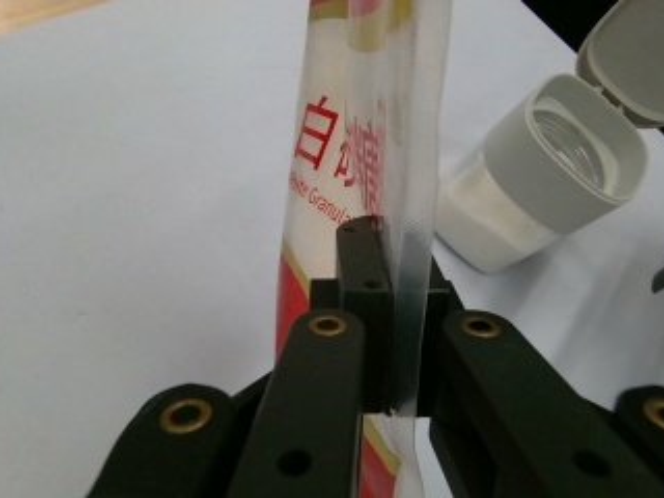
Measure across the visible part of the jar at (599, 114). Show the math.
Real span ≈ 6.9 cm
Edge pixels: (562, 74), (647, 165)
Apparent span = √((647 − 562)² + (165 − 74)²) = 125 px
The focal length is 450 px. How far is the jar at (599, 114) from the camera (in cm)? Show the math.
Depth = focal length × real span / apparent span = 450 × 6.9 / 125 = 24.8 cm
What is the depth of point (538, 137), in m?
0.219
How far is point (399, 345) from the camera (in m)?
0.082
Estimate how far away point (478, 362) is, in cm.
6.6
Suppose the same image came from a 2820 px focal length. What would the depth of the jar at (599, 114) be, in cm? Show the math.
Depth = focal length × real span / apparent span = 2820 × 6.9 / 125 = 155.7 cm
